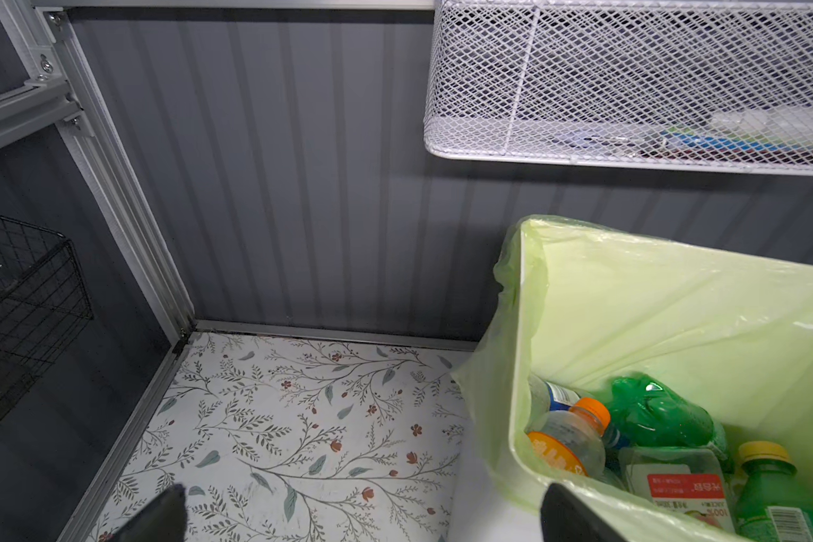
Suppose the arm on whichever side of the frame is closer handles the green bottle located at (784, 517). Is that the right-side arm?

yes

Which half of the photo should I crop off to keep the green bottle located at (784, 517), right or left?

left

